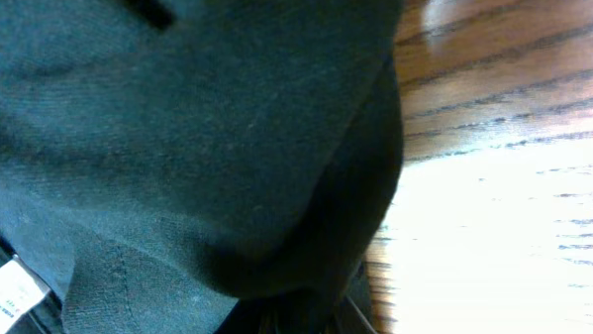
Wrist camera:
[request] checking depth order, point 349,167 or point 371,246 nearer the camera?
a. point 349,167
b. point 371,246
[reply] a. point 349,167
